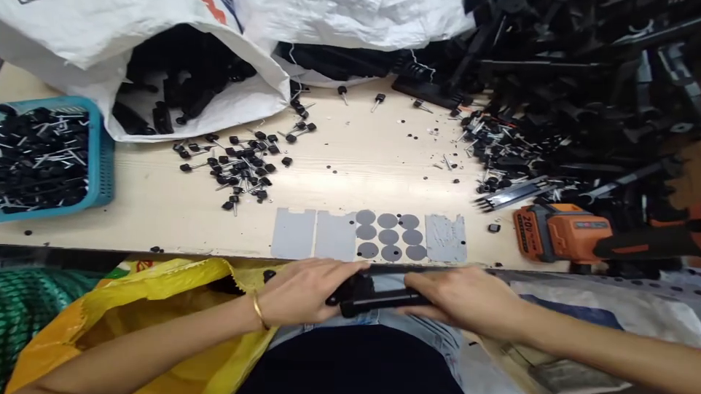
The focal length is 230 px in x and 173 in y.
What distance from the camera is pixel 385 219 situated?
1.272 feet

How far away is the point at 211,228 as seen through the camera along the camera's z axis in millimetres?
361

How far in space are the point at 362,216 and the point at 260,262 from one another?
23.1 centimetres

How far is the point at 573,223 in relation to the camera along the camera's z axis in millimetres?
332

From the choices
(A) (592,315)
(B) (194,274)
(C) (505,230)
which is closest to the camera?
(B) (194,274)

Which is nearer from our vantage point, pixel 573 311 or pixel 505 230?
pixel 505 230

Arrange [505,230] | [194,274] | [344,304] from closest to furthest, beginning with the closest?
1. [344,304]
2. [194,274]
3. [505,230]

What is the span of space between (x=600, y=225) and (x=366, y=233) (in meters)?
0.311

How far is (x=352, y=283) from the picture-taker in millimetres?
247

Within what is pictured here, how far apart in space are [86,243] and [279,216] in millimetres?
331

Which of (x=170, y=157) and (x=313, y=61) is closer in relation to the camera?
(x=170, y=157)

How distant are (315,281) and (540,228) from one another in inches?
13.73

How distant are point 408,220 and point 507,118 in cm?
28.5

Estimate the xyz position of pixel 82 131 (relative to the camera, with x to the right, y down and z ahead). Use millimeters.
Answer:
(-417, -134, 328)

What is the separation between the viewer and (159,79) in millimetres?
404

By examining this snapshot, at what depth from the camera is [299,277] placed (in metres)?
0.229

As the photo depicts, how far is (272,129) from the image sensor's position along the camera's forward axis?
409mm

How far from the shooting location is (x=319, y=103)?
1.423 feet

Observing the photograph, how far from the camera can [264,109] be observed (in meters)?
0.392

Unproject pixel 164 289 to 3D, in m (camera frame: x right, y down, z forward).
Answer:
(-0.287, 0.189, 0.322)

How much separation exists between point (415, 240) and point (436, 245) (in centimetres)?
3.7

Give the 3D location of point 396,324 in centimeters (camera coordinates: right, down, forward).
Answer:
(6.6, 24.4, 32.7)
